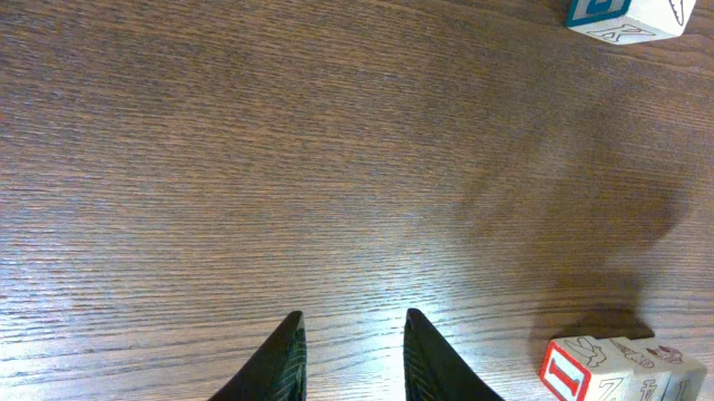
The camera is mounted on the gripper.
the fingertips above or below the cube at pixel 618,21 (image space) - Below.
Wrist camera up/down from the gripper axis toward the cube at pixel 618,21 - Up.
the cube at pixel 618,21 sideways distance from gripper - Right 102 mm.
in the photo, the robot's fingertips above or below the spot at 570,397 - Above.
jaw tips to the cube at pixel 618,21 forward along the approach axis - 85 mm.
